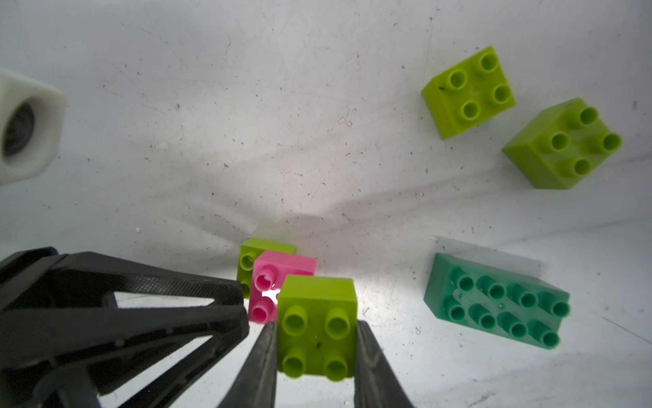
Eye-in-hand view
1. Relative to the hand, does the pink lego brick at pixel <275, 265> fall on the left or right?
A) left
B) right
A) left
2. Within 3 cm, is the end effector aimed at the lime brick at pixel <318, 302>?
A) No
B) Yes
B) Yes
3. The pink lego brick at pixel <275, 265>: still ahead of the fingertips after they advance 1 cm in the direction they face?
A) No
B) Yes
B) Yes
